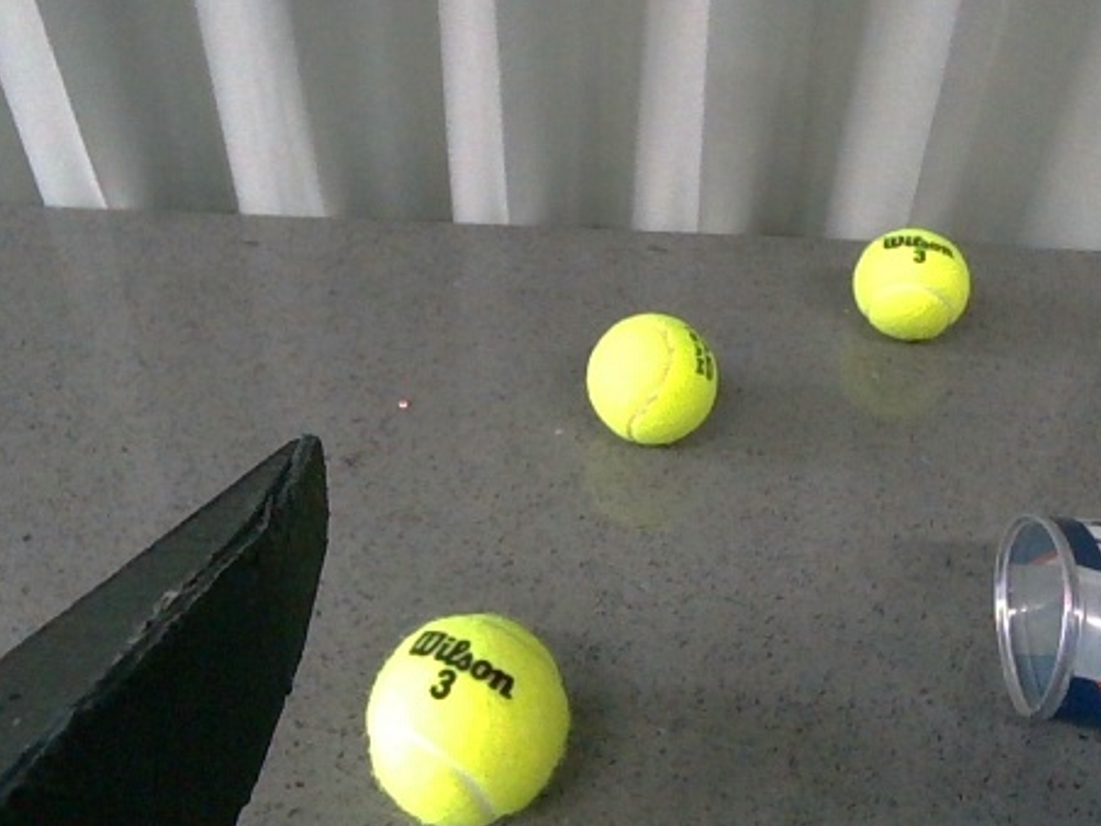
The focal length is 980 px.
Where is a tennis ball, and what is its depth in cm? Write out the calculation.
Position in the image: (468, 705)
Edges: (369, 734), (569, 709)
Span in pixels = sqrt((569 - 369)^2 + (734 - 709)^2) = 202 px
True span ≈ 6.6 cm
Distance from the camera = focal length * true span / span in pixels = 980 * 6.6 / 202 = 32.0 cm
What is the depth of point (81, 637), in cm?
7.0
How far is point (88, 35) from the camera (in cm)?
64.6
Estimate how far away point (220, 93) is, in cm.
67.1
